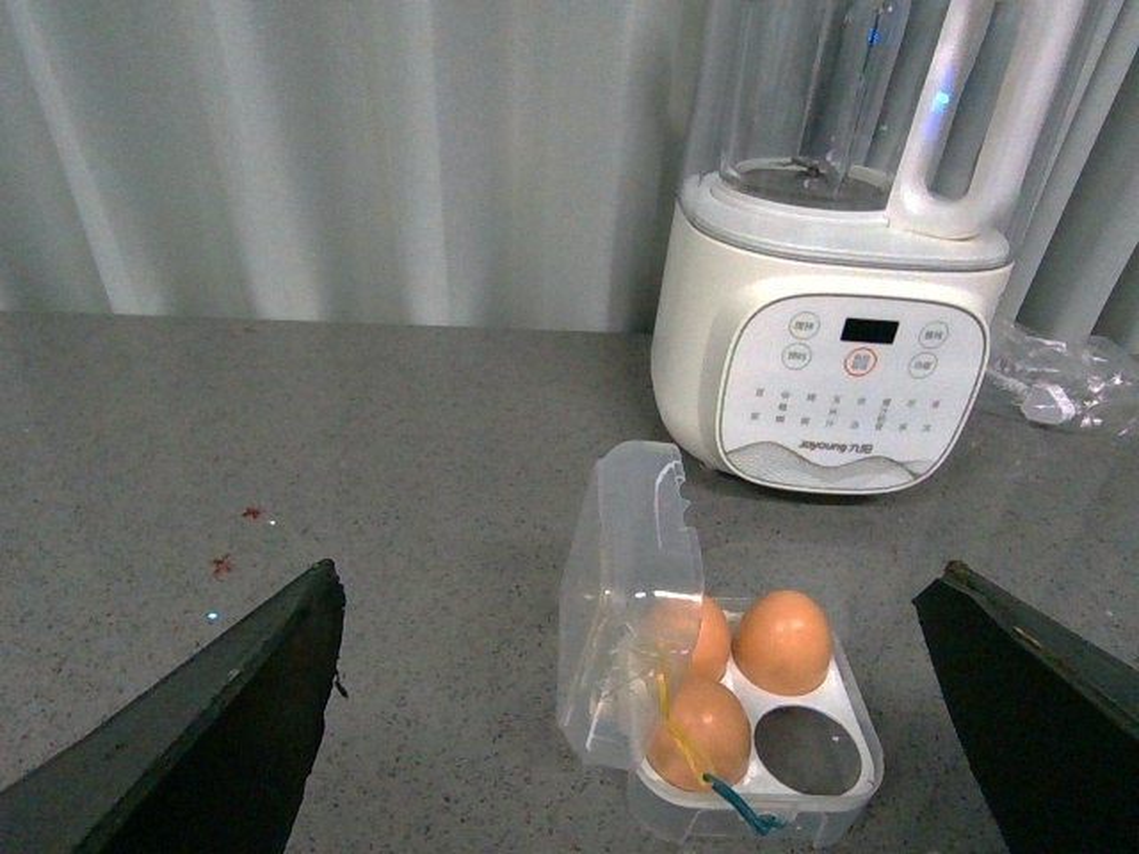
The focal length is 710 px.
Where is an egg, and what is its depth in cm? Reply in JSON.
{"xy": [780, 648], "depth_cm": 31.1}
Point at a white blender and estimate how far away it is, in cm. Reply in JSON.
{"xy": [864, 137], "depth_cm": 47.1}
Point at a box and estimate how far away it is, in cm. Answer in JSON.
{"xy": [634, 552], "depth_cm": 22.7}
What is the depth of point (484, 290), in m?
0.69
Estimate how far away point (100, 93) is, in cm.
58.5
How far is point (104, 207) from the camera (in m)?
0.63
